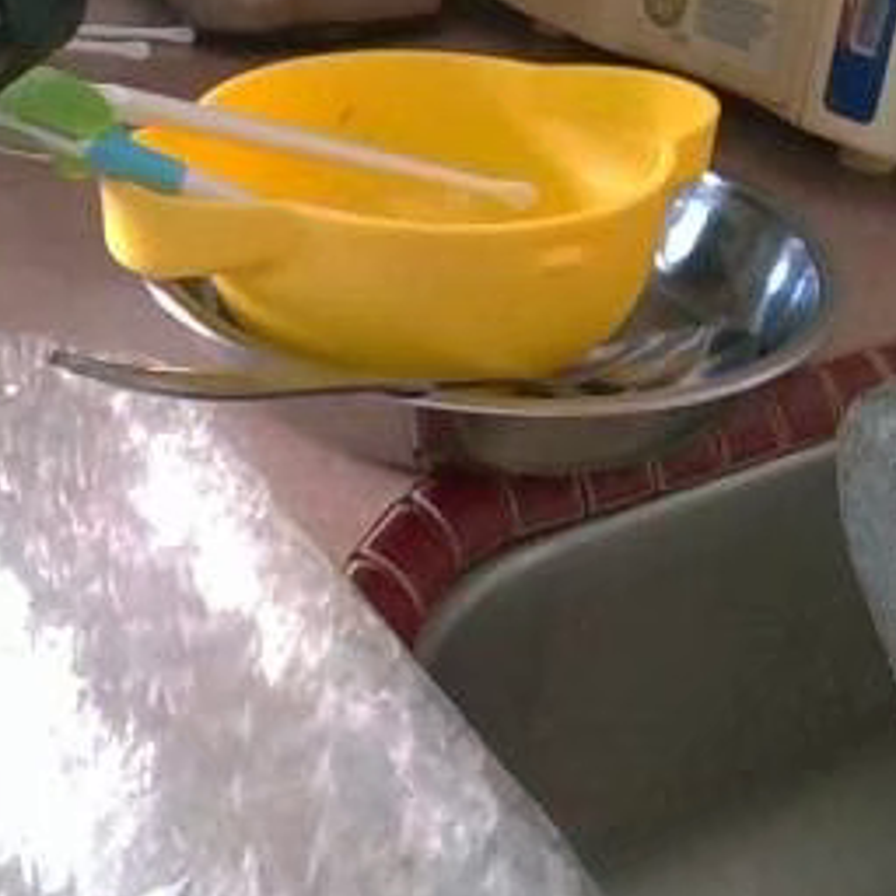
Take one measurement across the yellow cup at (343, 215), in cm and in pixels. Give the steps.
True size ≈ 11.5 cm
Endpoints: (103, 215), (663, 215)
Size in pixels = 663 - 103 = 560 px
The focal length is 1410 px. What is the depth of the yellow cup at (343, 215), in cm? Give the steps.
Distance from the camera = focal length * true size / size in pixels = 1410 * 11.5 / 560 = 29.0 cm
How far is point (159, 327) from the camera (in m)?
0.348
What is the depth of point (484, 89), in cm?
35.5
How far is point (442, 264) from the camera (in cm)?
27.2
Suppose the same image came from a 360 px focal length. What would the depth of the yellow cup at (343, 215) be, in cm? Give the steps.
Distance from the camera = focal length * true size / size in pixels = 360 * 11.5 / 560 = 7.4 cm
